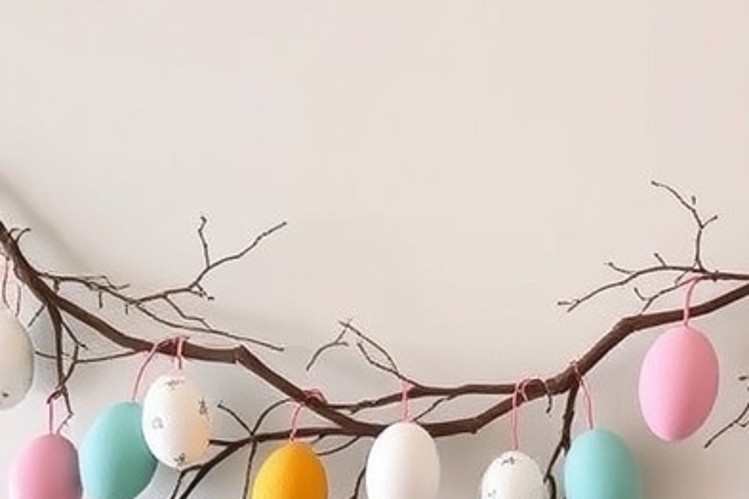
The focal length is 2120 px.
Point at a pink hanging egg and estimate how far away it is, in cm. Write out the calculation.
Location: (679, 381)
Edge pixels: (669, 440), (688, 326)
Size in the image = sqrt((688 - 669)^2 + (440 - 326)^2) = 116 px
Actual size: about 5.6 cm
Depth = focal length * actual size / size in the image = 2120 * 5.6 / 116 = 102.3 cm
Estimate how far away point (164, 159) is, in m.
1.15
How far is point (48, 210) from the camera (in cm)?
116.8
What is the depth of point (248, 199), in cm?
113.8
